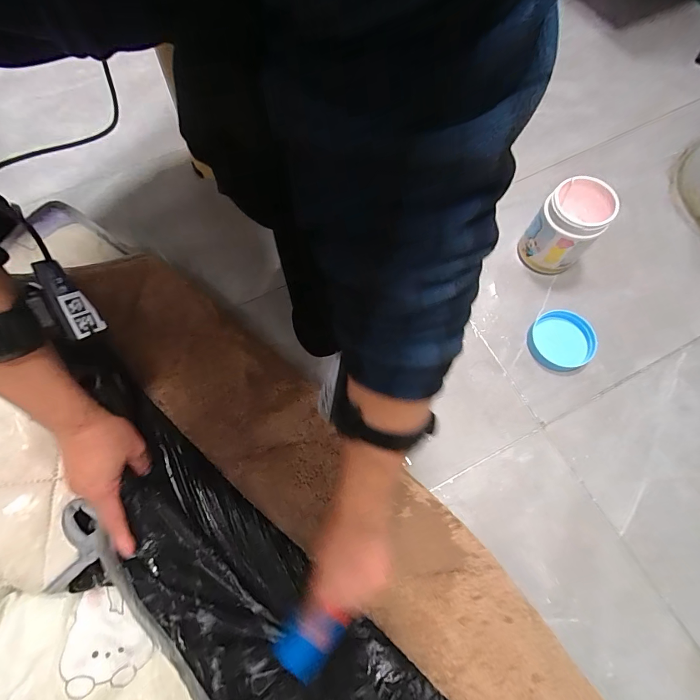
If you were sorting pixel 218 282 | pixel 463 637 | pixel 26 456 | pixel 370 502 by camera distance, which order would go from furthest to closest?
pixel 218 282 > pixel 26 456 > pixel 463 637 > pixel 370 502

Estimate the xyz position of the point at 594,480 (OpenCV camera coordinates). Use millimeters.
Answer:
(339, 181, 498)

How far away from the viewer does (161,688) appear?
392 mm

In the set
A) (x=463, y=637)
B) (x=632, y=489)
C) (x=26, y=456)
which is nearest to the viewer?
(x=463, y=637)

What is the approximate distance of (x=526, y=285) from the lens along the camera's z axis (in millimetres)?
609

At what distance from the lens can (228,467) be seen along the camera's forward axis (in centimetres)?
44.6

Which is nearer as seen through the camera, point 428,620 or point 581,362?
point 428,620

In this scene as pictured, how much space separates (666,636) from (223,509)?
22.01 inches

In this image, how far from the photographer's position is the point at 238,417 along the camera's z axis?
470 millimetres

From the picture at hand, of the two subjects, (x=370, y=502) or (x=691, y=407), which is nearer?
(x=370, y=502)

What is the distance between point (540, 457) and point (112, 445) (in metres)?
0.54

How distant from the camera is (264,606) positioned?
399 millimetres

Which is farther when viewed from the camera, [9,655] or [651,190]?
[651,190]

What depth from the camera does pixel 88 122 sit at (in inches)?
31.14

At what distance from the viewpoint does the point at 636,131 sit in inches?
30.32

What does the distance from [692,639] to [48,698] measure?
2.405ft

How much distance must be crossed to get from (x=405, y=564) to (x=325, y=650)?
0.12 meters

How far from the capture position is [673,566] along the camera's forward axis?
46.2 centimetres

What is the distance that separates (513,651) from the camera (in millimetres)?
346

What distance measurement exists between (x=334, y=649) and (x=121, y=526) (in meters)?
0.25

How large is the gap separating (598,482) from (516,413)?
0.447 feet

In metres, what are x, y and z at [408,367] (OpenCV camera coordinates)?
(0.038, 0.012, 0.233)

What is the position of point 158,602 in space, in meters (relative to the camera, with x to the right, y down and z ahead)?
(-0.193, 0.253, 0.360)
